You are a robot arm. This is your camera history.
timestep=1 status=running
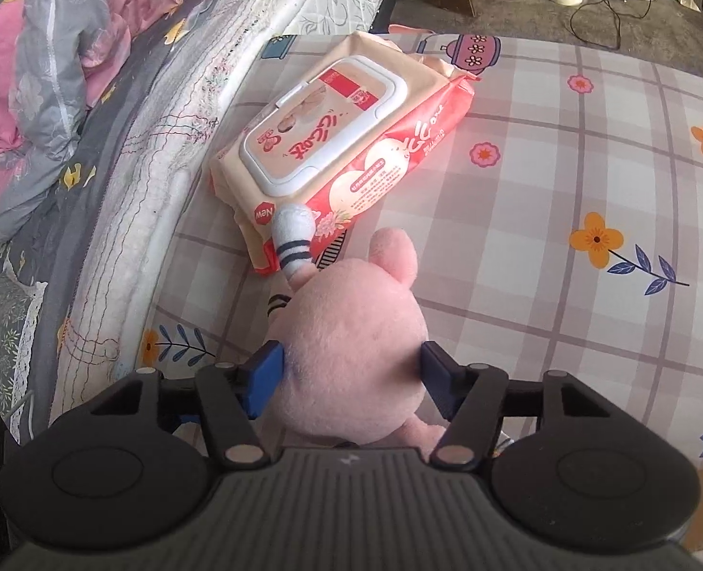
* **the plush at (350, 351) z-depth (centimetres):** 12.4
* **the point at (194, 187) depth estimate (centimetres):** 30.9
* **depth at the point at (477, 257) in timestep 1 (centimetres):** 20.3
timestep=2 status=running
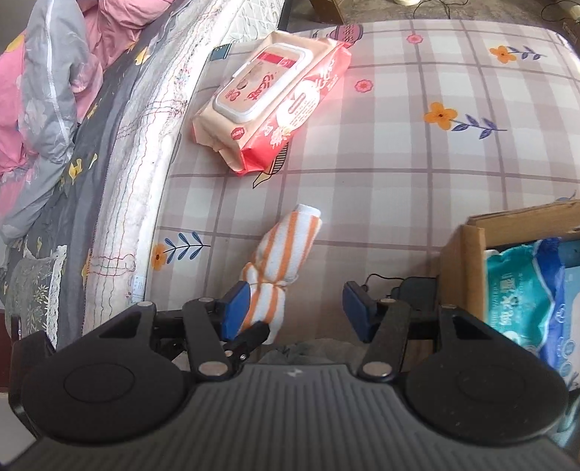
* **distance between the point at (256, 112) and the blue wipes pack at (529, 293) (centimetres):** 27.3
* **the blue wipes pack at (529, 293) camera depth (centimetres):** 12.9
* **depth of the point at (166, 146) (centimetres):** 34.5
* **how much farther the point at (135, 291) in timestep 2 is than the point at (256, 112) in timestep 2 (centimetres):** 6.0
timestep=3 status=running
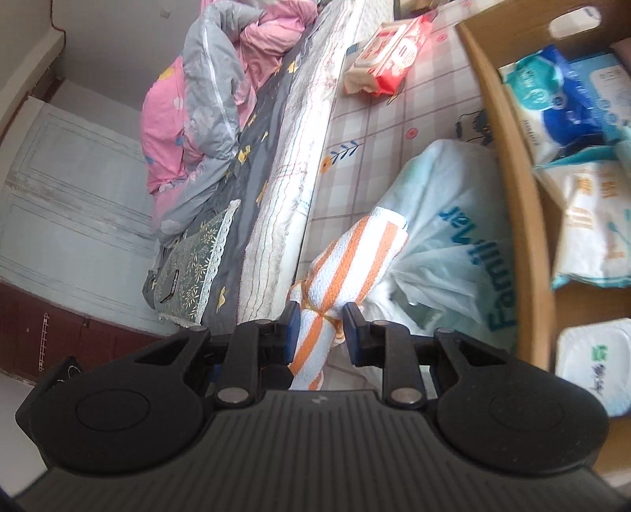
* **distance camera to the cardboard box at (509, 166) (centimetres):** 15.3
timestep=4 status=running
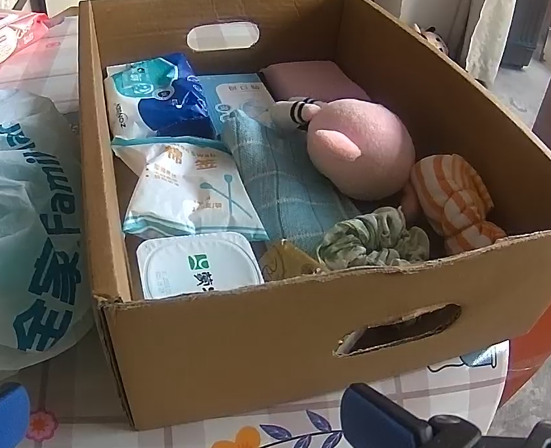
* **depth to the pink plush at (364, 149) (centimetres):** 32.9
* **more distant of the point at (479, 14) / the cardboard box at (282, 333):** point at (479, 14)
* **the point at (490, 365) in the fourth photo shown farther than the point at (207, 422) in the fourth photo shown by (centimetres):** 6.5
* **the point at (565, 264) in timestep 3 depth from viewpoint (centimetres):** 15.6
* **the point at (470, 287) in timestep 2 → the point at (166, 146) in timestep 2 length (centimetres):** 37.8
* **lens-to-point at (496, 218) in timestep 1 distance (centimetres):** 20.3
